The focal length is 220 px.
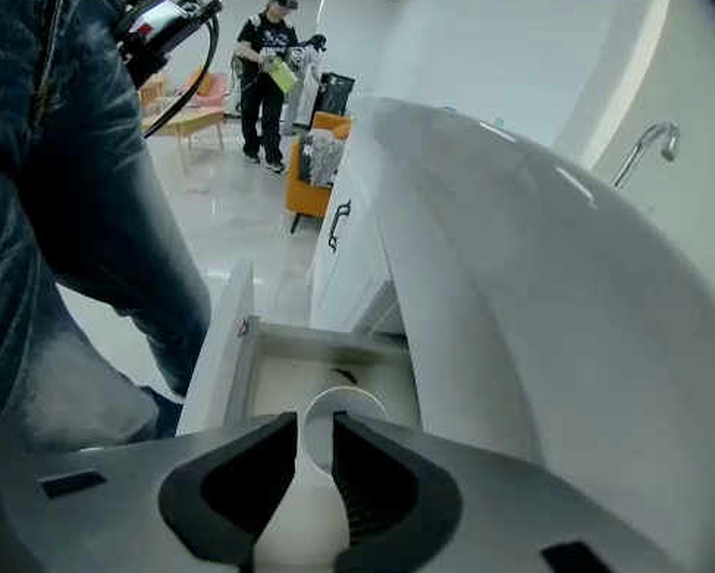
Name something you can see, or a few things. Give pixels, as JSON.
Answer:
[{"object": "sink counter", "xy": [538, 288]}, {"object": "person", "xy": [273, 69]}, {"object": "faucet", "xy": [670, 140]}, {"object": "open white drawer", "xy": [231, 360]}]

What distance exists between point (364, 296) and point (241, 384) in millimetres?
186

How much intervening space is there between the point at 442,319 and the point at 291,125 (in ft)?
14.218

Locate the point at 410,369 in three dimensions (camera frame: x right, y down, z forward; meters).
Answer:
(0.082, 0.123, 0.319)

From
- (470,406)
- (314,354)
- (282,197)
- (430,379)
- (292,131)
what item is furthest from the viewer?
(292,131)

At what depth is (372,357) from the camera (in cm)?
28.2

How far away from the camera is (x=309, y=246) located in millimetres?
1253

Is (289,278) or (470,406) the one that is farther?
(289,278)

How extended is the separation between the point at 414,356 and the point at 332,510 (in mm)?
197

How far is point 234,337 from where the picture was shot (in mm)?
153

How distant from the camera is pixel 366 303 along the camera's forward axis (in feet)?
0.934

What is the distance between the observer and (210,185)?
1374mm

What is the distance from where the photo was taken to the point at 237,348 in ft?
0.547

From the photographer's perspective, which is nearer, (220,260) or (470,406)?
(470,406)

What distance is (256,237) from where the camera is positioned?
3.812ft

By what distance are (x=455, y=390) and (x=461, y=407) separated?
0.011 metres

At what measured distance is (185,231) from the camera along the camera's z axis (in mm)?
1008

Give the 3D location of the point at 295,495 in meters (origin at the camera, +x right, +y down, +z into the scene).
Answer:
(-0.056, 0.221, 0.167)
